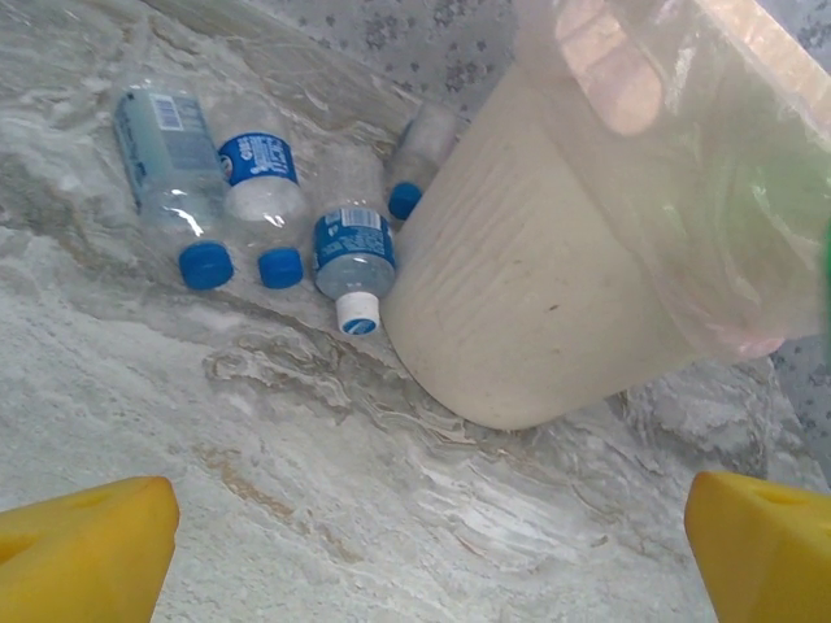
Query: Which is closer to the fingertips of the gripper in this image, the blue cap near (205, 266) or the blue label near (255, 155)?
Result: The blue cap
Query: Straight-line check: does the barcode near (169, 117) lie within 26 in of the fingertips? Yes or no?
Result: Yes
